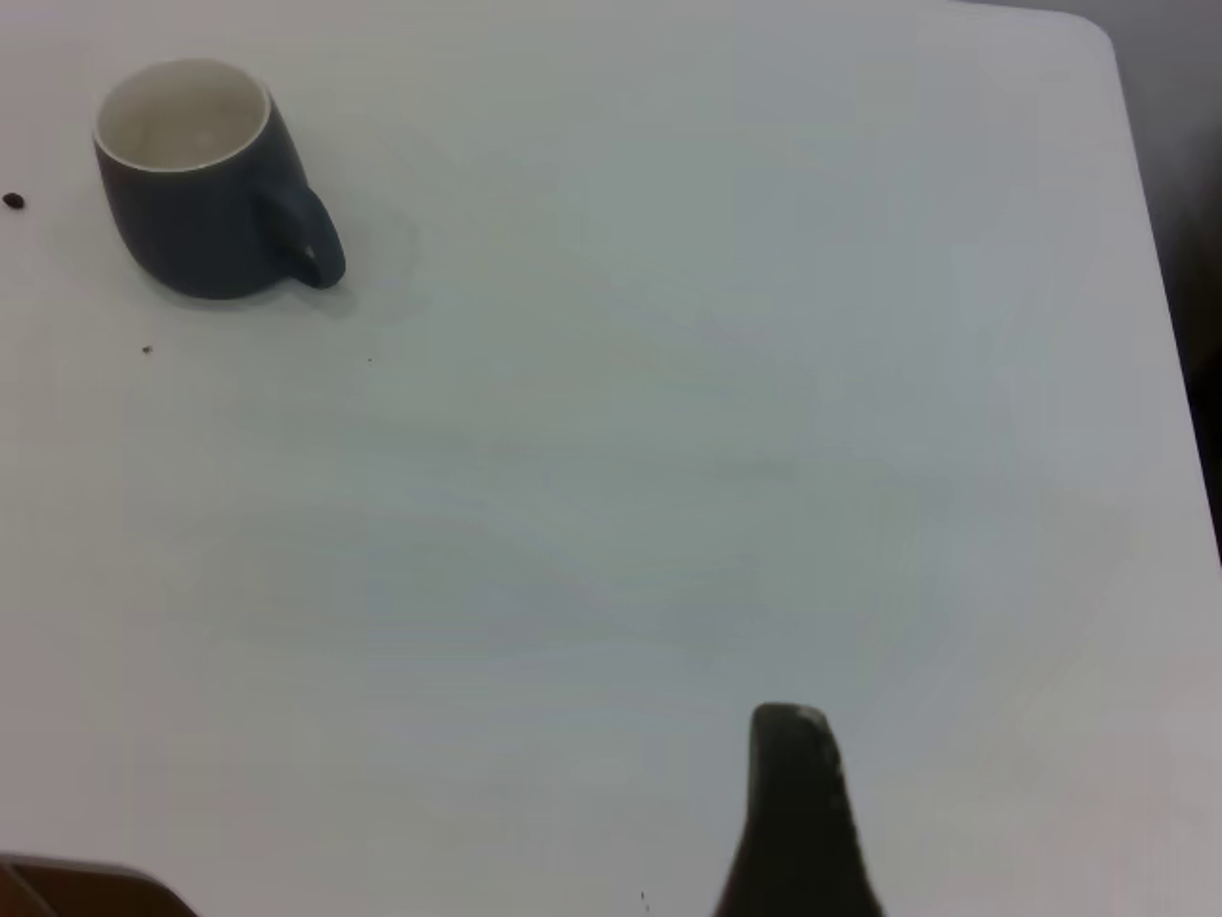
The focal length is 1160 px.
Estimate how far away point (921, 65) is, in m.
0.709
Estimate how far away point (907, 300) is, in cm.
61.3
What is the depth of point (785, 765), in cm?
10.9
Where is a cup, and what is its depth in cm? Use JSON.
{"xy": [214, 205], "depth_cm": 53.7}
